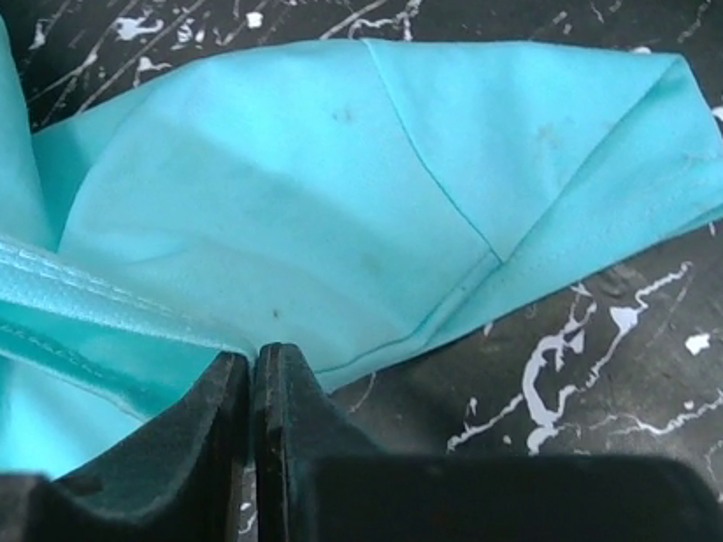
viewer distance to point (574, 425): 21.7cm.
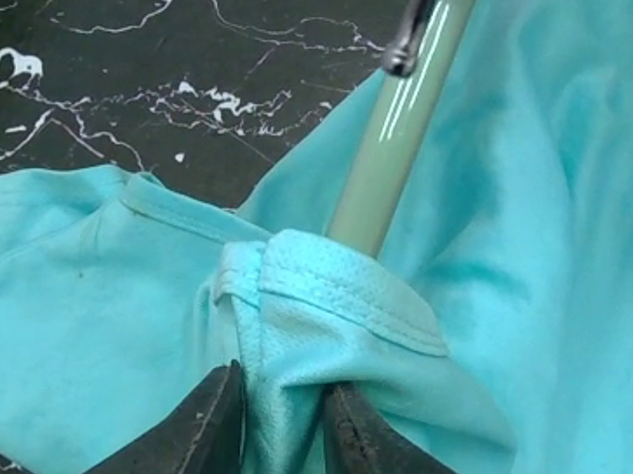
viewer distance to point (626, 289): 28.3cm.
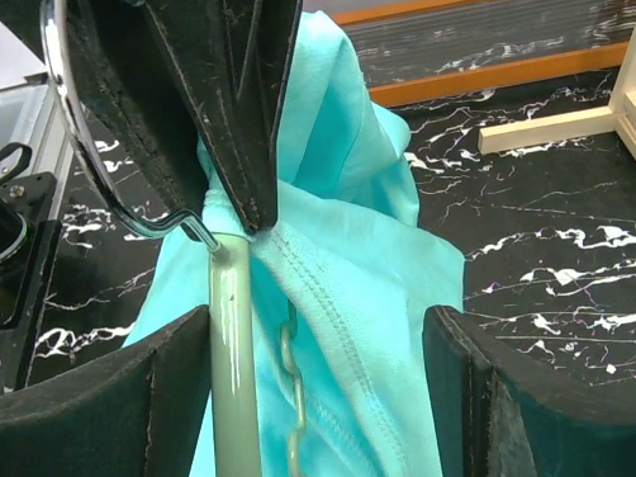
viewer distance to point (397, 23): 63.7cm.
